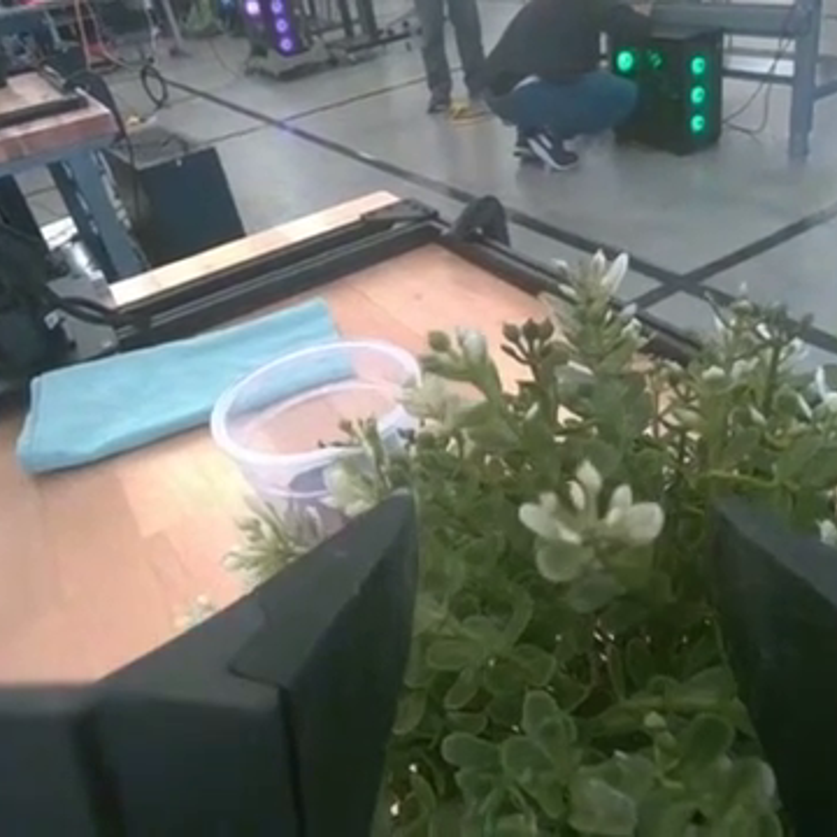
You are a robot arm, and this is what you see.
Operator: How far forward along the gripper's axis does the potted plant sit relative to the gripper's fingertips?
Robot: Around 2.3 cm
